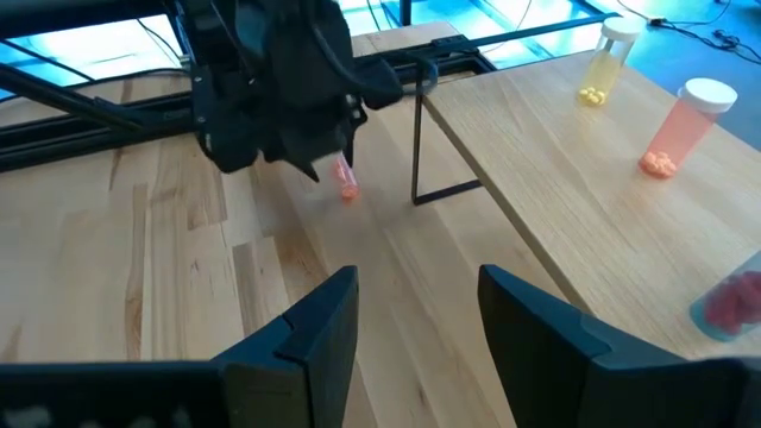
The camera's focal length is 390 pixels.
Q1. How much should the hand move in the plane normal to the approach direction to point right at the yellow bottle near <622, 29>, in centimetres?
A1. Go 15.6 cm right and 8.4 cm up.

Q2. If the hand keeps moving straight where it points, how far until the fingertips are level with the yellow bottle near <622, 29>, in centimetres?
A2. 20.7 cm more.

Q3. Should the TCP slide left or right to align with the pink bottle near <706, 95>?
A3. The answer is right.

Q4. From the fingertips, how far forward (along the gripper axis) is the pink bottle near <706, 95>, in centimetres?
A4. Approx. 13.4 cm.

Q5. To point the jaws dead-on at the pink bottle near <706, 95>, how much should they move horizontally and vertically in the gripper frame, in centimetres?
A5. Move 17.2 cm right and 4.2 cm up.

